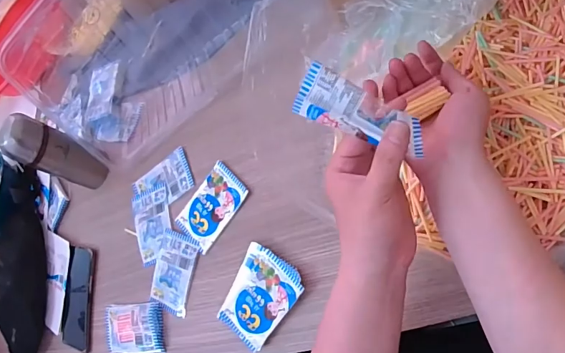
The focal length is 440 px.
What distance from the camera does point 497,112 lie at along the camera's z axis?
0.424 m

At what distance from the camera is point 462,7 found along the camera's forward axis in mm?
372

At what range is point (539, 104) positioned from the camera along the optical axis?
392 millimetres

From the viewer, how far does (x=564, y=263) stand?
37.3cm

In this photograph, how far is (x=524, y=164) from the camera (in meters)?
0.407

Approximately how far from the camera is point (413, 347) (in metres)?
0.523

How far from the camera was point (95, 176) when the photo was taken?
684 mm

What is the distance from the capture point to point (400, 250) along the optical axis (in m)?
0.335

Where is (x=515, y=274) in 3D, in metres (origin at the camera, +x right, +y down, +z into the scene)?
(0.176, 0.077, 0.300)

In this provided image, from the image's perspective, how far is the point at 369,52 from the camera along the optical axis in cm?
50.0

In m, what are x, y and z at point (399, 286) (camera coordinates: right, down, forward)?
(0.092, 0.090, 0.341)
